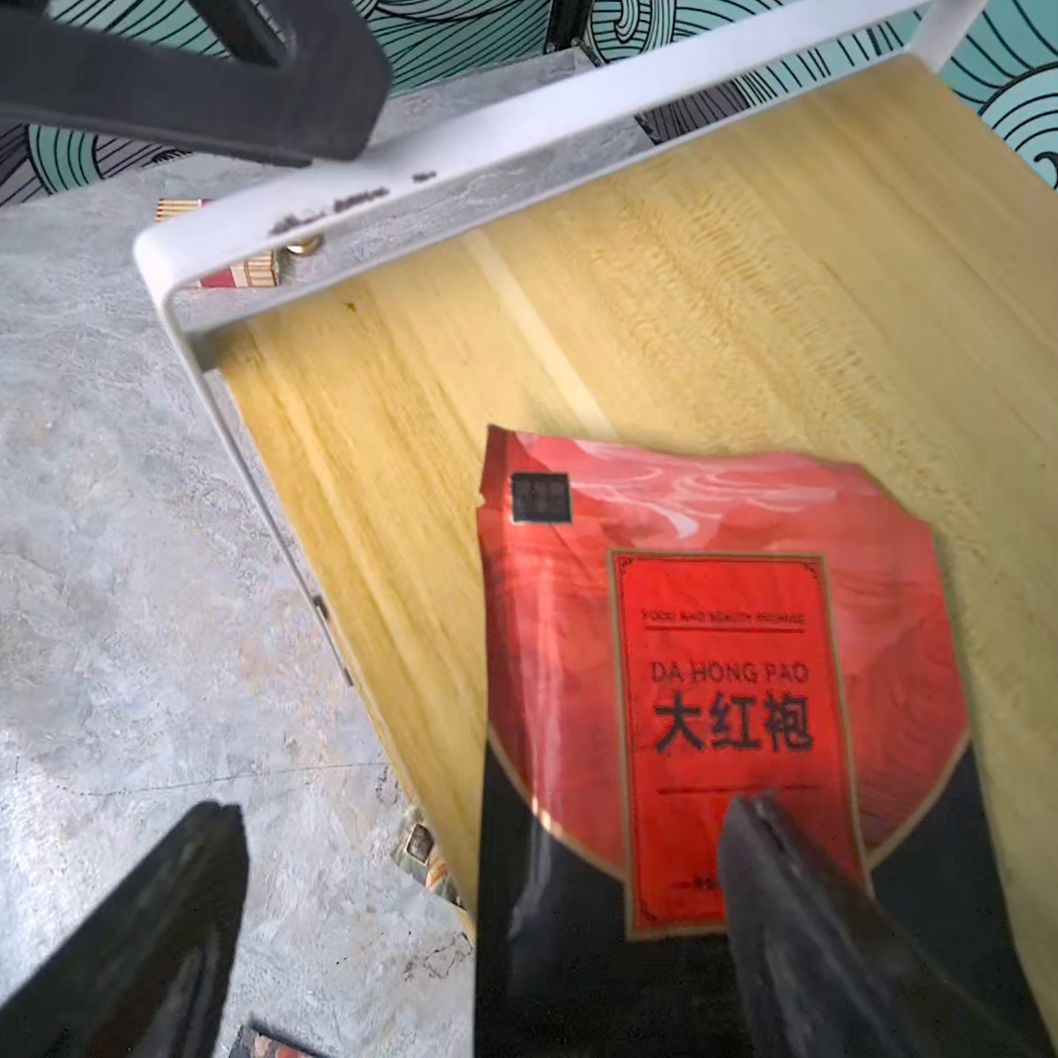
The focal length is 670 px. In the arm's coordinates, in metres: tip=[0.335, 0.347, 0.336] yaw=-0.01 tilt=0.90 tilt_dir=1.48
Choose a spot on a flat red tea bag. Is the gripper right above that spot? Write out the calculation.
Flat red tea bag: pixel (725, 652)
Going straight down, the gripper lands at: (472, 836)
Error right in the image ~ 0.035 m
Error up in the image ~ 0.022 m
Image right, in the arm's axes = (cos(yaw), sin(yaw)) = (cos(-0.01), sin(-0.01)) = (1.000, -0.010)
Image up, in the arm's axes = (-sin(yaw), cos(yaw)) = (0.010, 1.000)
Move = error right * image right + error up * image up = 0.035 * (1.000, -0.010) + 0.022 * (0.010, 1.000) = (0.035, 0.022) m
Target = tip + move = (0.335, 0.347) + (0.035, 0.022) = (0.370, 0.369) m
Distance to move = sqrt(0.035**2 + 0.022**2) = 0.041 m
Lined up (within 0.02 m)? 0.041 >= 0.02, so no
